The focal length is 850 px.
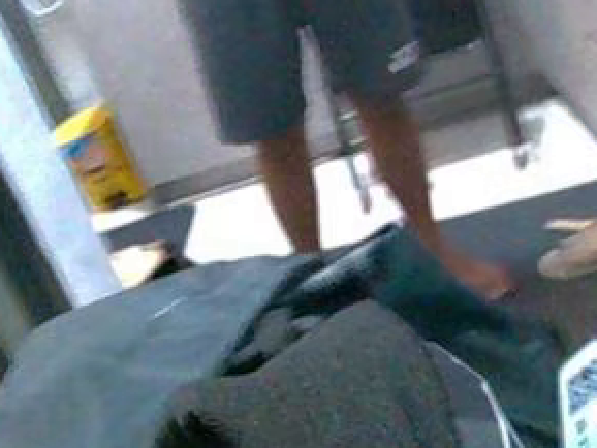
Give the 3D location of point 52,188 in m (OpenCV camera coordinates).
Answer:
(-0.340, -0.048, 1.173)

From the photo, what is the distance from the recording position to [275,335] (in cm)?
23.9

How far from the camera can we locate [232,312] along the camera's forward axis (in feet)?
0.935

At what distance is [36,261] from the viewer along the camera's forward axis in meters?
1.083

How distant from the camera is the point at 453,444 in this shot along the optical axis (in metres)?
0.077

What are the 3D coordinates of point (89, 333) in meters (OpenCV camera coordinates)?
(-0.079, 0.042, 0.318)

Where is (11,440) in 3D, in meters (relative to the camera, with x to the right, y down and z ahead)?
(-0.101, 0.076, 0.292)

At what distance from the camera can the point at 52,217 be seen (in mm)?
1147

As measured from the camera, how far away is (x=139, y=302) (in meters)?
0.321

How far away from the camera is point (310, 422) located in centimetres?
7.9

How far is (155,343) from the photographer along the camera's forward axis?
0.958ft

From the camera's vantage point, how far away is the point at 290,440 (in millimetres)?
77

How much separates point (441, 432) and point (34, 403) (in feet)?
0.820
